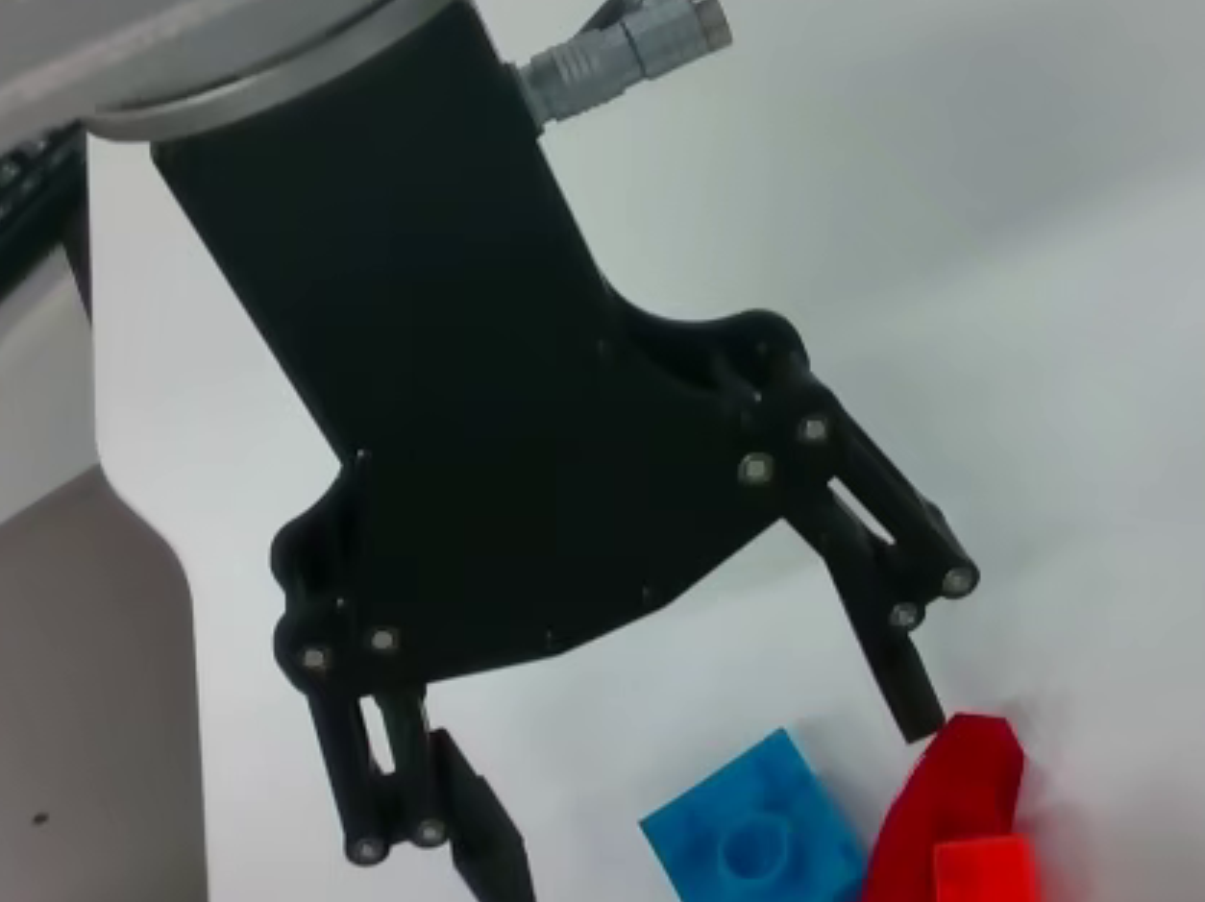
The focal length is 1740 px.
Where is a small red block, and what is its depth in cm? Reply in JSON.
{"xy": [984, 877], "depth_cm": 28.8}
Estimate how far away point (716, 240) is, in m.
0.400
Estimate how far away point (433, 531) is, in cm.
22.9
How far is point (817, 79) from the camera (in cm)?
41.5
